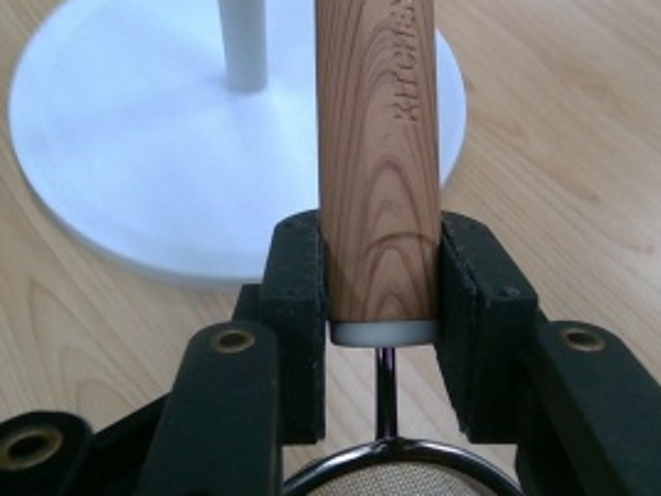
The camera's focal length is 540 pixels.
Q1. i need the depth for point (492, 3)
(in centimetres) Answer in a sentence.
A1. The camera sees point (492, 3) at a depth of 31.3 cm.

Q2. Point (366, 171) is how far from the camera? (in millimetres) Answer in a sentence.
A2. From the lens, point (366, 171) is about 95 mm away.

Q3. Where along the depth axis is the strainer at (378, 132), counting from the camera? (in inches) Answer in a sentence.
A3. The strainer at (378, 132) is at a depth of 3.7 in.

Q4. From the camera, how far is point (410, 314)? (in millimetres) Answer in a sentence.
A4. The distance from the camera to point (410, 314) is 93 mm.

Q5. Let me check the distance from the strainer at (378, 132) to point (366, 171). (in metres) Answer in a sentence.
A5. Measured point to point, the strainer at (378, 132) and point (366, 171) are 0.007 m apart.

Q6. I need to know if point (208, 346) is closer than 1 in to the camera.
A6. No.

